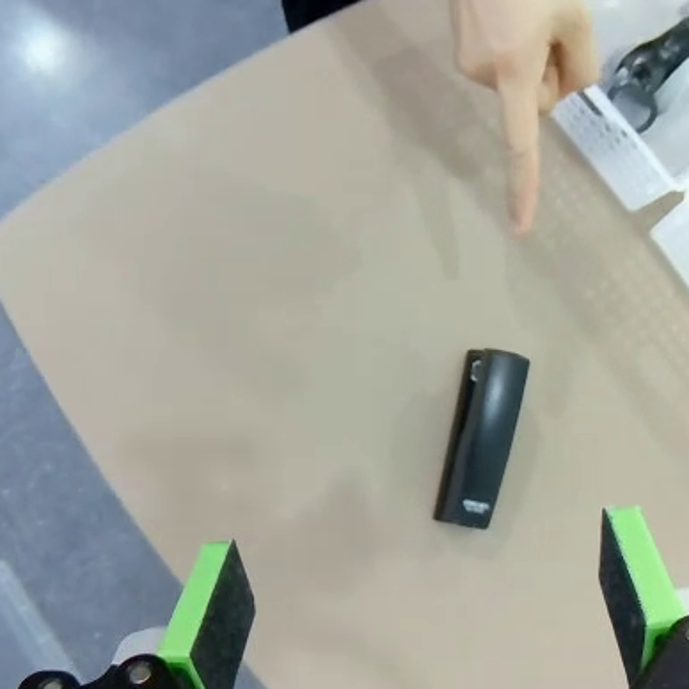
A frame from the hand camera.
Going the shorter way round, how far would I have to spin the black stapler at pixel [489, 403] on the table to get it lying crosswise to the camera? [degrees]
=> 75
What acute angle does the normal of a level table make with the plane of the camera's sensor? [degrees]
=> 78
